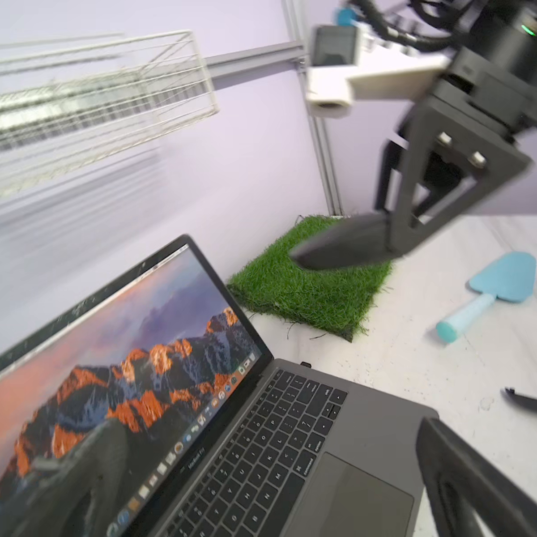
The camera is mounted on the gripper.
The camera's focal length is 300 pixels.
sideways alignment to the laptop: 3.1 cm left
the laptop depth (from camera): 33.2 cm
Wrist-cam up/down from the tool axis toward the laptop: down
